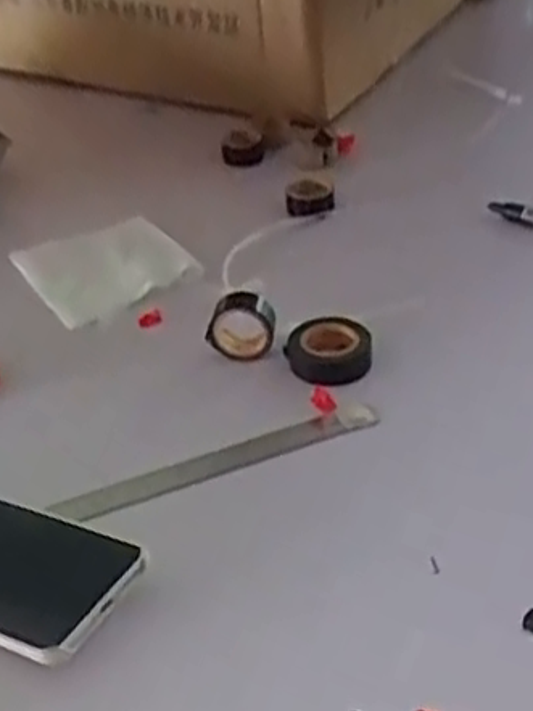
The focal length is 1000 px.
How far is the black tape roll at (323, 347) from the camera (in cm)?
64.9
